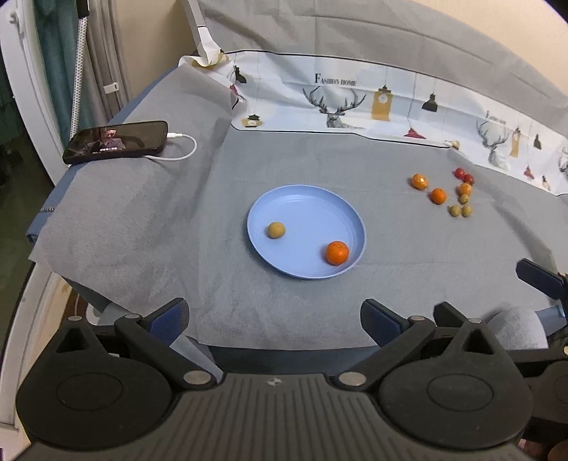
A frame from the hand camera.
A person stands across from the camera looking straight at it. To that person, is the yellow-green fruit at (277, 229) on the right or left side of the phone? -> left
From the camera's viewpoint, should the phone be moved left or right to close the sideways gap to the yellow-green fruit at (277, 229)? -> right
Suppose the image is mirrored top-to-bottom; is the phone then positioned higher in it than the yellow-green fruit at (277, 229)? -> no
